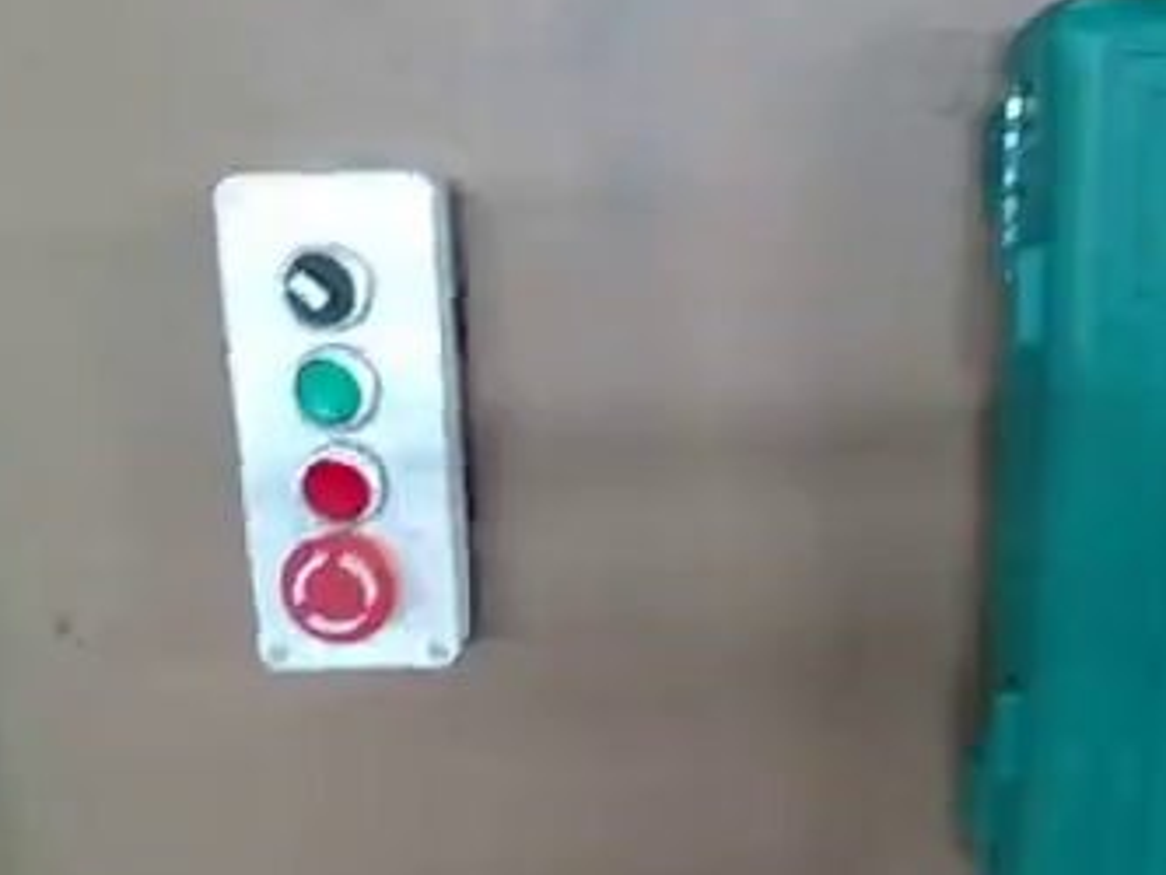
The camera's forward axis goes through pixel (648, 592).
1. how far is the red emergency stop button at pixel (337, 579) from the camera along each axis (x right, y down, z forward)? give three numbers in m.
(-0.105, -0.004, 0.458)
